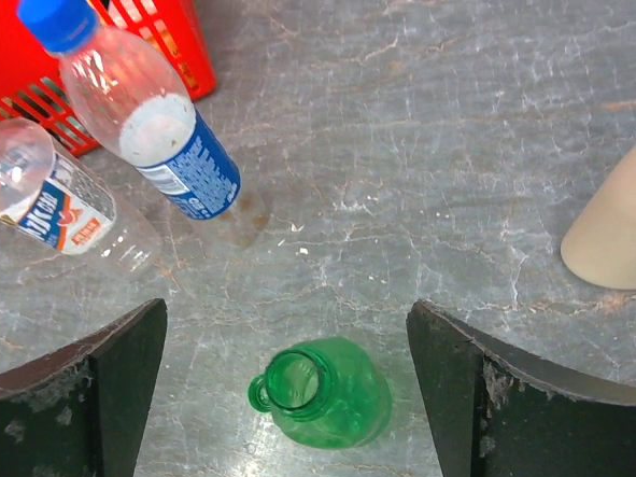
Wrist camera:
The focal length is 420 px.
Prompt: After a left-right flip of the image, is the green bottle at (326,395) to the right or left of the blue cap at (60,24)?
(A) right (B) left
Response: B

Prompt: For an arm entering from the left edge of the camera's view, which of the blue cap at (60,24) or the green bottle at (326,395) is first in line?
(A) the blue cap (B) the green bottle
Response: A

